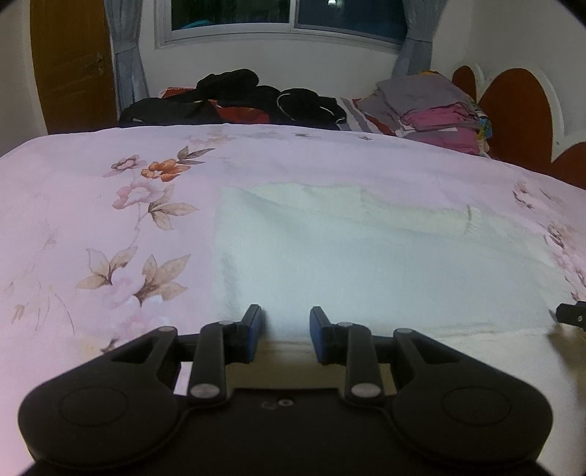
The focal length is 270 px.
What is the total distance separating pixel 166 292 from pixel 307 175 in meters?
0.19

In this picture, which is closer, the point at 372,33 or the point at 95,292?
the point at 95,292

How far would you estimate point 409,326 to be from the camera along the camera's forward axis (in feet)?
0.57

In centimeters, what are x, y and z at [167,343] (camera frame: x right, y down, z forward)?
(-4.2, 3.3, 8.6)

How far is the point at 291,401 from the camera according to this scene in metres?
0.06

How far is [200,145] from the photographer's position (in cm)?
33.5

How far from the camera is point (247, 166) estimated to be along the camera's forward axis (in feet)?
0.98

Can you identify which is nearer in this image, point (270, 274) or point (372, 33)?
point (270, 274)

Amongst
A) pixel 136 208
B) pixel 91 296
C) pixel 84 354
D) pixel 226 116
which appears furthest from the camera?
pixel 226 116

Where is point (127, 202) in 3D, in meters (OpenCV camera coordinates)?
(-0.166, -0.049, 0.247)

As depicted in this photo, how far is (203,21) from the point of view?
4.028 ft

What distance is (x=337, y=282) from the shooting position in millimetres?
199

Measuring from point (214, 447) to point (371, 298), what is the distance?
0.17m

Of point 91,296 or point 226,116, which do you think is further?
point 226,116

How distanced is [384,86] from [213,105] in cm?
101.3

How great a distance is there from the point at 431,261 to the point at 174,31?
1.94 m

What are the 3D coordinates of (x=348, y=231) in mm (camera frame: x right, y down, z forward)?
(54, -16, 237)

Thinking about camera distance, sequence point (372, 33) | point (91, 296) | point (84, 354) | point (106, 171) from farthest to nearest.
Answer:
1. point (372, 33)
2. point (106, 171)
3. point (91, 296)
4. point (84, 354)

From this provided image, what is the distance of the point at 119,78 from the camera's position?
123.6 centimetres

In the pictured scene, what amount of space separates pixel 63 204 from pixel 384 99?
155.0 centimetres

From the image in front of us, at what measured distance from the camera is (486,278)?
208 mm

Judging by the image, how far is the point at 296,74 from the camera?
149.2cm

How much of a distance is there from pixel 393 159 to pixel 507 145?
1.24 meters
